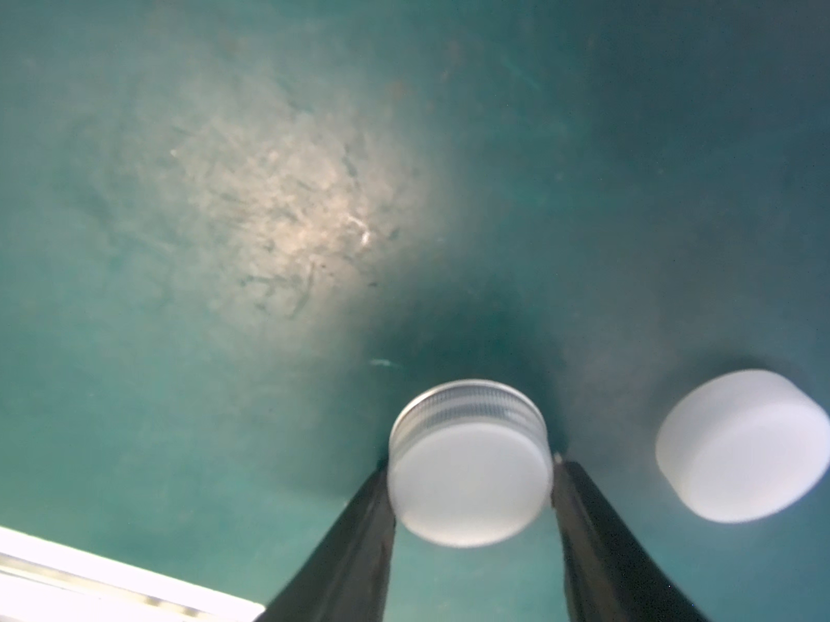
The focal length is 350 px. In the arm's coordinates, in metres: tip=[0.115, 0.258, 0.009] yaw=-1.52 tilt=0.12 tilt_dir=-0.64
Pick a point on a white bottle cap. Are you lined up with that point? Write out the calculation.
White bottle cap: pixel (468, 467)
Spot straight below the gripper: (470, 490)
Gap right in the image ≈ -0.001 m
Gap up in the image ≈ 0.019 m
Image right, in the arm's axes = (cos(yaw), sin(yaw)) = (cos(-1.52), sin(-1.52)) = (0.051, -0.999)
Image up, in the arm's axes = (-sin(yaw), cos(yaw)) = (0.999, 0.051)
Move = gap right × image right + gap up × image up = -0.001 × (0.051, -0.999) + 0.019 × (0.999, 0.051) = (0.019, 0.002) m
New position = tip + move = (0.115, 0.258) + (0.019, 0.002) = (0.134, 0.260) m
Length of the move = √(0.019² + 0.002²) = 0.019 m
Lined up (within 0.02 m)? 0.019 < 0.02, so yes
